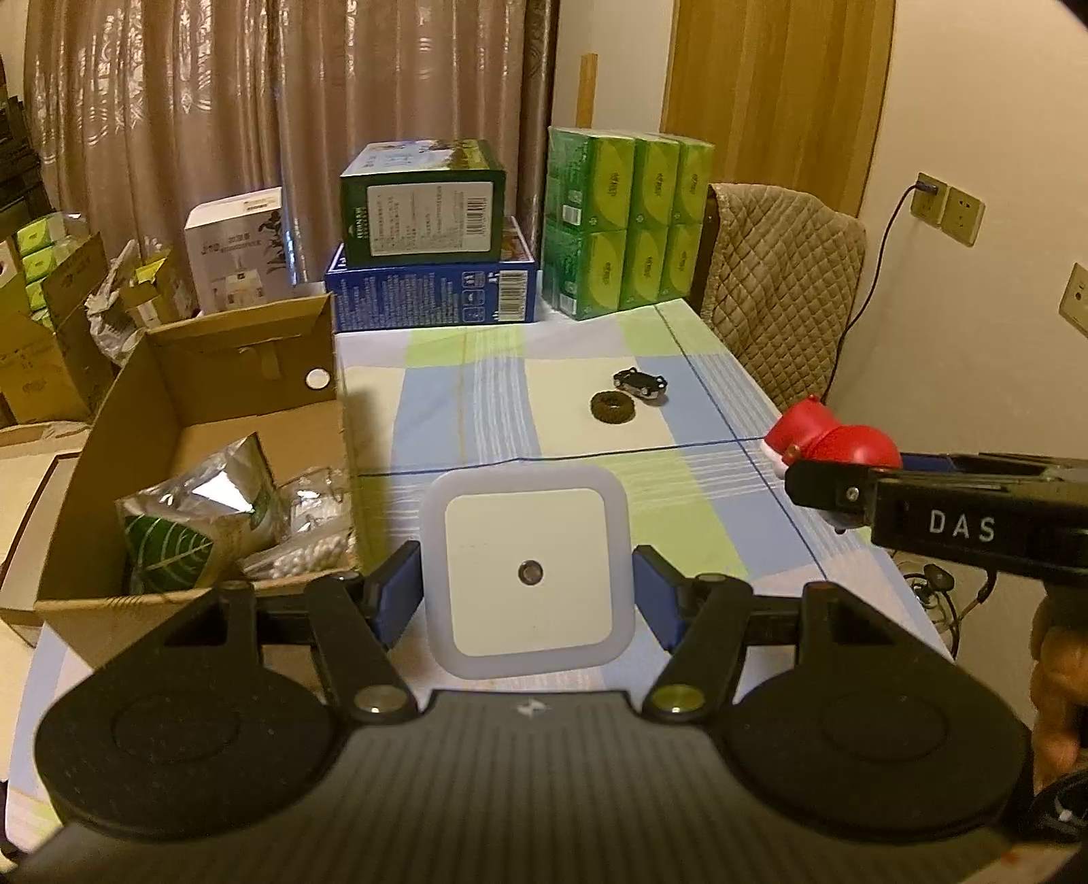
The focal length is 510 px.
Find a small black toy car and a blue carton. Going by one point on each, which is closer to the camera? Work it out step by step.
Small black toy car: pixel (632, 381), depth ≈ 57.8 cm
Blue carton: pixel (421, 296), depth ≈ 64.0 cm
Comparison: 57.8 < 64.0
Closer: small black toy car
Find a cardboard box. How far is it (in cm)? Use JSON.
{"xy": [236, 234], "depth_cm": 53.5}
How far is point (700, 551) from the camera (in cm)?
41.1
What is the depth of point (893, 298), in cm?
81.9
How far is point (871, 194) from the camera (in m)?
0.810
